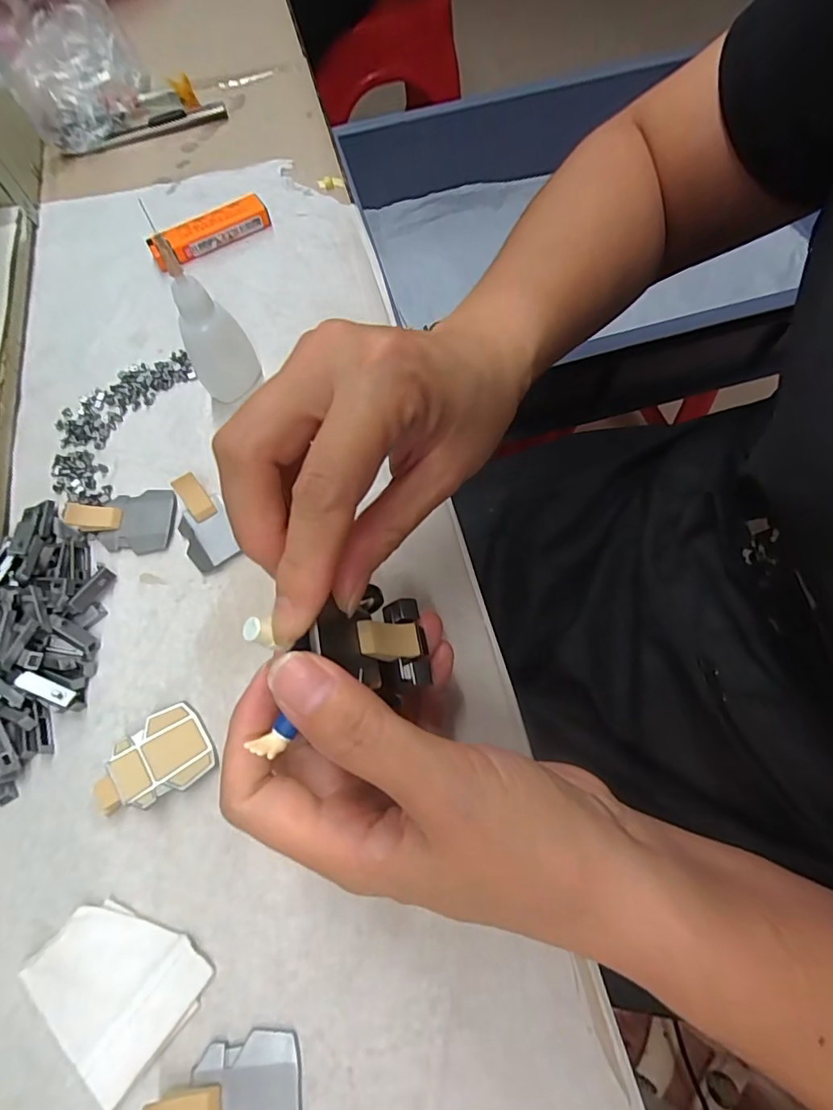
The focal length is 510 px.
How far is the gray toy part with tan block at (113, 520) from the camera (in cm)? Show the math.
Endpoints: (64, 523), (177, 505)
Actual span ≈ 5.7 cm
Span in the image = sqrt((177 - 64)^2 + (523 - 505)^2) = 114 px
Distance from the camera = focal length * actual span / span in the image = 510 * 5.7 / 114 = 25.5 cm
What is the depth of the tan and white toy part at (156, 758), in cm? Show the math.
Endpoints: (94, 793), (209, 735)
Actual span ≈ 5.4 cm
Span in the image = sqrt((209 - 94)^2 + (793 - 735)^2) = 129 px
Distance from the camera = focal length * actual span / span in the image = 510 * 5.4 / 129 = 21.3 cm
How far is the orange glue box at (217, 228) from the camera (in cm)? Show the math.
Endpoints: (153, 257), (266, 208)
Actual span ≈ 8.1 cm
Span in the image = sqrt((266 - 153)^2 + (257 - 208)^2) = 123 px
Distance from the camera = focal length * actual span / span in the image = 510 * 8.1 / 123 = 33.6 cm
